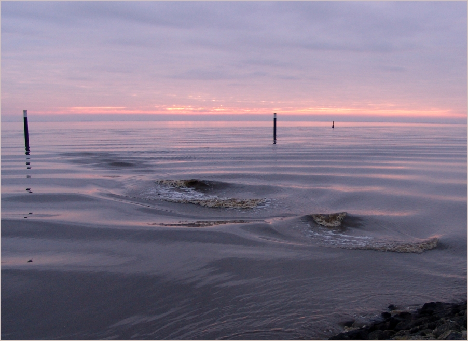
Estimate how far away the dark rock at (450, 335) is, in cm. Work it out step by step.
Opposite edges: (437, 338), (464, 338)
Actual span: about 25.1 cm
Apparent span = 464 - 437 = 27 px
Focal length: about 370 px
Distance = focal length * actual span / apparent span = 370 * 25.1 / 27 = 344.0 cm
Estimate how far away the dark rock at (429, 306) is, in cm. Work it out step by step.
Opposite edges: (422, 307), (437, 305)
Actual span: about 19.2 cm
Apparent span = sqrt((437 - 422)^2 + (307 - 305)^2) = 15 px
Distance = focal length * actual span / apparent span = 370 * 19.2 / 15 = 473.6 cm
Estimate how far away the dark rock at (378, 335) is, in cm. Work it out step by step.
Opposite edges: (368, 335), (388, 336)
Actual span: about 22.1 cm
Apparent span = sqrt((388 - 368)^2 + (336 - 335)^2) = 20 px
Distance = focal length * actual span / apparent span = 370 * 22.1 / 20 = 408.9 cm
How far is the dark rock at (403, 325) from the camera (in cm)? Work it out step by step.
Opposite edges: (394, 329), (412, 325)
Actual span: about 20.4 cm
Apparent span = sqrt((412 - 394)^2 + (329 - 325)^2) = 18 px
Distance = focal length * actual span / apparent span = 370 * 20.4 / 18 = 419.3 cm
